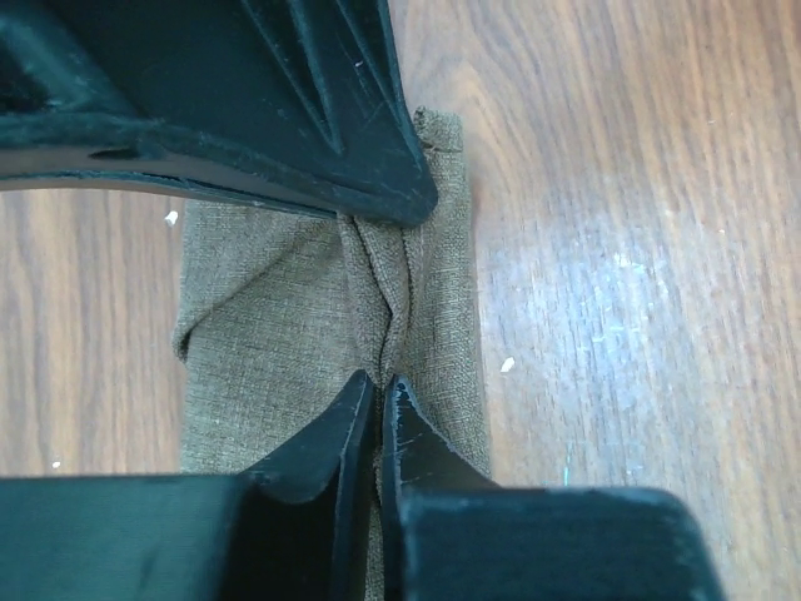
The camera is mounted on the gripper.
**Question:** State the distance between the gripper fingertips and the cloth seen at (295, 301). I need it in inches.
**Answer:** Something like 1.8 inches.

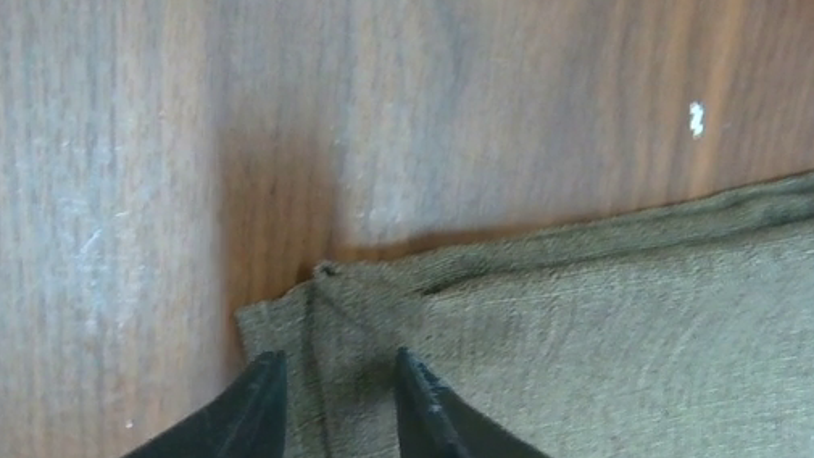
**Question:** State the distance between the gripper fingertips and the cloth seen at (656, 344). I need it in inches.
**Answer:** Something like 3.5 inches.

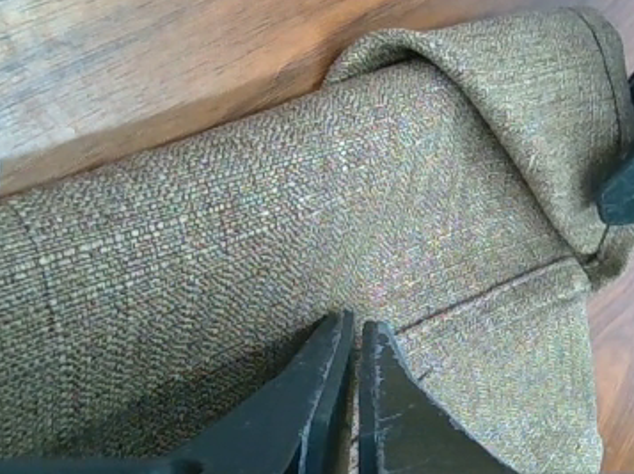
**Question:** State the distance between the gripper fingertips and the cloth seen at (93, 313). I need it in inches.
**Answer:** Something like 2.3 inches.

